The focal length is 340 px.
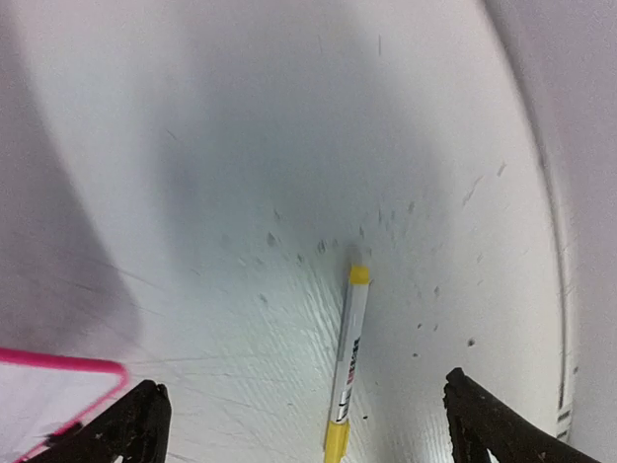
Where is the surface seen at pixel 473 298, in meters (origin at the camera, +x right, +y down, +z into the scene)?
(0.095, 0.039, 0.179)

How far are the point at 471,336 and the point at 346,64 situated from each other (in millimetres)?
169

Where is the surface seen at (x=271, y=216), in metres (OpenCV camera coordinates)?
(-0.018, -0.007, 0.172)

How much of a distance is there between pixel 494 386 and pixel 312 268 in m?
0.151

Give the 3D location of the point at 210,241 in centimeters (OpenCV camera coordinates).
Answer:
(-5.2, 0.5, 17.5)

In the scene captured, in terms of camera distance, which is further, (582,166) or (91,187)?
(91,187)

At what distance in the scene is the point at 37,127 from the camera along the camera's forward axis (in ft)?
0.539

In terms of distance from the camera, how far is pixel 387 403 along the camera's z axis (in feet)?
0.638

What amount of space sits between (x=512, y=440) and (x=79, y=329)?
241 millimetres

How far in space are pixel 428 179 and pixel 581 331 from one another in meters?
0.153

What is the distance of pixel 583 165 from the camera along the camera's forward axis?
140 millimetres

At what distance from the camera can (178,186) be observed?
17.0 cm

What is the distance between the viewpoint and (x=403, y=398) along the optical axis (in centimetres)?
19.4

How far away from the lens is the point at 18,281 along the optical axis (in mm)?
185

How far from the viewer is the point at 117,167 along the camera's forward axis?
0.169 m

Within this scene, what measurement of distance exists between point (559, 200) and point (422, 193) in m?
0.087

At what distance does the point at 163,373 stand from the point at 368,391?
5.15 inches

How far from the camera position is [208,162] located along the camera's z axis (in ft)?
0.550

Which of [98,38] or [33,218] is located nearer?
[98,38]

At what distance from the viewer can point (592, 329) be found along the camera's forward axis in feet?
0.527

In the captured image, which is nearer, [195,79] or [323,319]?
[195,79]
